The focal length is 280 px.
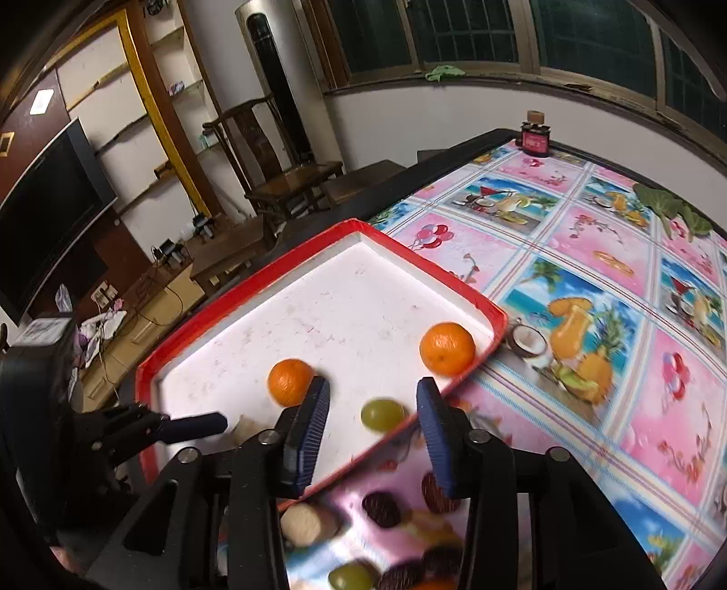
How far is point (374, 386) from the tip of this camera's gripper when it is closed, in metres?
0.065

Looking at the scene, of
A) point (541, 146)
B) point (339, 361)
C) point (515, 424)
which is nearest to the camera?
point (515, 424)

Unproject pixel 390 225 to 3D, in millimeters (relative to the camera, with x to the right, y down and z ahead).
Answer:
(23, -105, 326)

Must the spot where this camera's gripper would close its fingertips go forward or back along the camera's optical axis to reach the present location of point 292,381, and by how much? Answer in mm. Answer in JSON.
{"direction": "forward", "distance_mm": 44}

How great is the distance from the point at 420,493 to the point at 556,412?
104mm

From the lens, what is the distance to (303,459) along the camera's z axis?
0.237 ft

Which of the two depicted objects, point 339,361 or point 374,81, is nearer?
point 339,361

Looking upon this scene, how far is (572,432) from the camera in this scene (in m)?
0.137

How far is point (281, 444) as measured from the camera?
2.94 inches

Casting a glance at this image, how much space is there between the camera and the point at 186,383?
230mm

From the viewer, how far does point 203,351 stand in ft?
0.831

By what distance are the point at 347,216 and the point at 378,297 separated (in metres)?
0.166

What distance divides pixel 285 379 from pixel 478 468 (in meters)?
0.139

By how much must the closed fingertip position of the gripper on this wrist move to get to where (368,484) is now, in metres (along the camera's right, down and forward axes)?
(-0.003, 0.071, 0.023)

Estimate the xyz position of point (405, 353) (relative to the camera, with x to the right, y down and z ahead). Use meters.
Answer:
(0.026, 0.031, 0.204)

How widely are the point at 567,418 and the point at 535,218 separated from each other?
241 mm

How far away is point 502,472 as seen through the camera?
0.060 metres

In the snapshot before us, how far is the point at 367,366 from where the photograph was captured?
0.672 feet

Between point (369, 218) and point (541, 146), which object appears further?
point (541, 146)

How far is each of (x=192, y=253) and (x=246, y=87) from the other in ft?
3.738

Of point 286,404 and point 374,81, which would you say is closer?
point 286,404

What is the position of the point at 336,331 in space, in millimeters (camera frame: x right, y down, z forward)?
(-29, 16, 233)

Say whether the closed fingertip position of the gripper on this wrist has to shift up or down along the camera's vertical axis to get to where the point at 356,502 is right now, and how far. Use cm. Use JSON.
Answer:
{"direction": "down", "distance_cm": 8.2}

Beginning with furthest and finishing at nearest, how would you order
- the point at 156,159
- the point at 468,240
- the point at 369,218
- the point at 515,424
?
the point at 156,159 > the point at 369,218 > the point at 468,240 > the point at 515,424

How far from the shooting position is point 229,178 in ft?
5.238

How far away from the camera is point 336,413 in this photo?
18.5cm

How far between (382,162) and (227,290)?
45.22 inches
